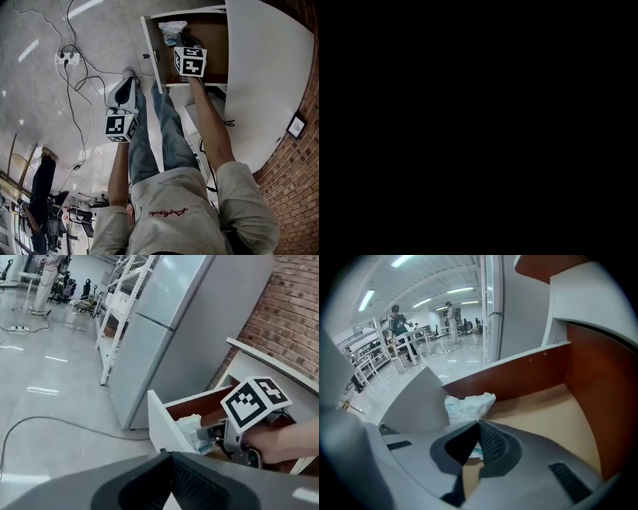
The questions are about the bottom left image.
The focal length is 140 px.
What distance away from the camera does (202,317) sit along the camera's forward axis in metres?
0.62

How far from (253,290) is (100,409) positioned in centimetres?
127.0

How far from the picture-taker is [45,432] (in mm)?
593

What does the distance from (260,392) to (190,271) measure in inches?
23.54

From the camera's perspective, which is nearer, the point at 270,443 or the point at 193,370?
the point at 270,443

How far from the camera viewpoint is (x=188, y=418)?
0.33m

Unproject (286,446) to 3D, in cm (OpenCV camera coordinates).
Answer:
(18.4, 9.5, 14.3)

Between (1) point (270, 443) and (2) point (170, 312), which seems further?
(2) point (170, 312)

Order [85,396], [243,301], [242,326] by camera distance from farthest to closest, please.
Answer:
[85,396]
[242,326]
[243,301]

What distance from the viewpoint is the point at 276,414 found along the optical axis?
0.566 ft

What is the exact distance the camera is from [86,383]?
1103 mm

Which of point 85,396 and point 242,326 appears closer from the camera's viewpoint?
point 242,326

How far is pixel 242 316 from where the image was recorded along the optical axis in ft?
2.44

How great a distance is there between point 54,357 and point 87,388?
57.2 centimetres

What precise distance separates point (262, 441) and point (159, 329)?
58.6cm

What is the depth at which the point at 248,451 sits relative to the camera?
18.0cm

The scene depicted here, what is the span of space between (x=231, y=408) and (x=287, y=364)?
763 mm

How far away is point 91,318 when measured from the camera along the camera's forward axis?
3.64 m

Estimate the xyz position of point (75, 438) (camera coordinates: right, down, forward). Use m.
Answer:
(-0.450, 0.295, 0.652)

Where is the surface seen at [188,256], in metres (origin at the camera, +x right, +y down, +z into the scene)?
(0.127, -0.607, 0.521)

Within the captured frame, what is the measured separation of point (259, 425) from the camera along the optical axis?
18.3 cm

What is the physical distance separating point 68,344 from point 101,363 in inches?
22.15

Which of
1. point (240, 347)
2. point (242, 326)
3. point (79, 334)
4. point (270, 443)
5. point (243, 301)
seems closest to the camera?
point (270, 443)
